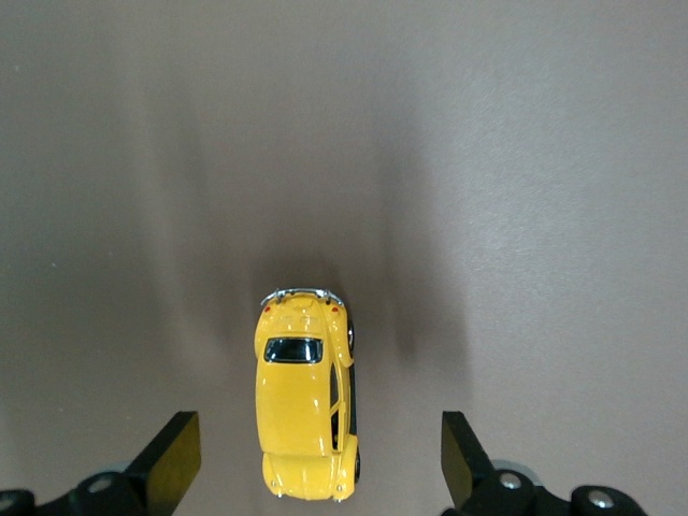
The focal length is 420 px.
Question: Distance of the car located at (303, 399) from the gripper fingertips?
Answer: 2.0cm.

